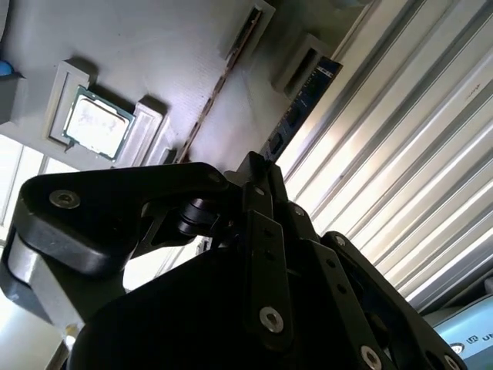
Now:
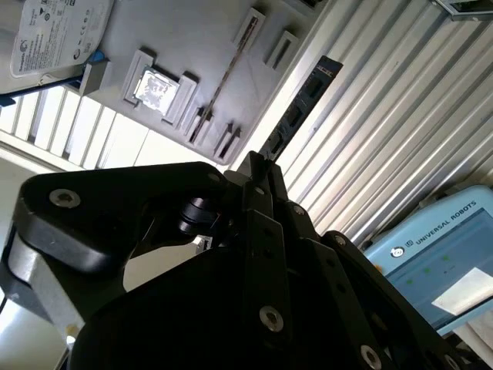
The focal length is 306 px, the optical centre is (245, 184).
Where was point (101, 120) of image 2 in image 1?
[21, 166]
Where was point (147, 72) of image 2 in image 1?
[82, 97]
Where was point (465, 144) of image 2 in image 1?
out of view
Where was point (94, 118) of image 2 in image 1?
[11, 161]
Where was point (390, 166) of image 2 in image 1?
[447, 230]
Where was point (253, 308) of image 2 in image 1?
on the gripper
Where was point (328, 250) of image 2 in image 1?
on the gripper
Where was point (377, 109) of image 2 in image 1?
[436, 153]
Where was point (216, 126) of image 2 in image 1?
hidden
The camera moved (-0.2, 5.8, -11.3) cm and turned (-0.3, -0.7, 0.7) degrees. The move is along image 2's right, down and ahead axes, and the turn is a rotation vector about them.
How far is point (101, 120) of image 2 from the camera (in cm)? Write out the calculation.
Same point in image 1: (21, 166)
Lens distortion: small
Corrected for the turn = (21, 166) rotated by (0.3, 0.7, -0.7) degrees = (26, 167)
Parallax in x = 26 - 101 = -75 px
Pixels from centre = 26 - 245 = -219 px
Depth = (focal length * move right - pixels from centre * move ahead) / parallax = (306 * (-0.2) - (-219) * (-11.3)) / (-75) = (-61.2 - 2474.7) / (-75) = -2535.9 / (-75) = 33.8 cm
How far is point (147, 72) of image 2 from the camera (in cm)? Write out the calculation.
Same point in image 1: (82, 97)
Lens distortion: small
Corrected for the turn = (82, 97) rotated by (0.3, 0.7, -0.7) degrees = (85, 98)
Parallax in x = 85 - 147 = -62 px
Pixels from centre = 85 - 245 = -160 px
Depth = (focal length * move right - pixels from centre * move ahead) / parallax = (306 * (-0.2) - (-160) * (-11.3)) / (-62) = (-61.2 - 1808) / (-62) = -1869.2 / (-62) = 30.1 cm
